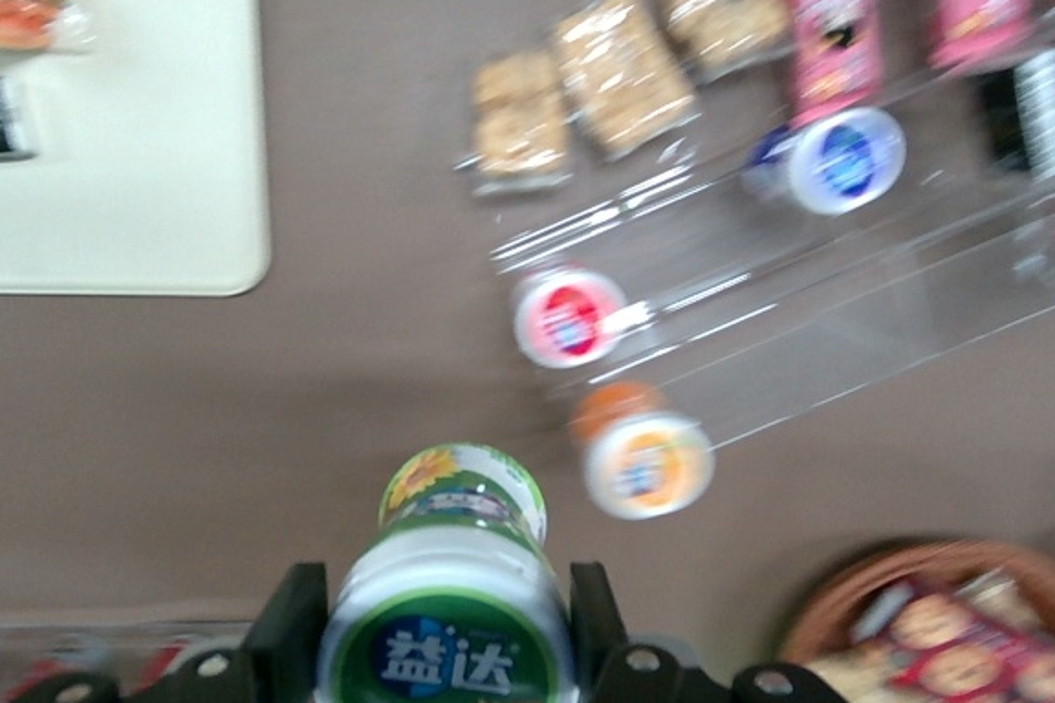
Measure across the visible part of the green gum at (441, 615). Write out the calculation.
Real span ~ 4.5 cm
Endpoints: (332, 615), (563, 615)
Span in pixels = 563 - 332 = 231 px
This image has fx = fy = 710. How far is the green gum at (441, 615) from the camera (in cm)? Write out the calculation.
Depth = focal length * real span / span in pixels = 710 * 4.5 / 231 = 13.8 cm
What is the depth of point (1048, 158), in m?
0.431
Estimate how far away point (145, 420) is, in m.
0.590
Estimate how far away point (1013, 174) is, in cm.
45.9
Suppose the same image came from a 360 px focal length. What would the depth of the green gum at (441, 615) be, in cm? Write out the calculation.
Depth = focal length * real span / span in pixels = 360 * 4.5 / 231 = 7.0 cm
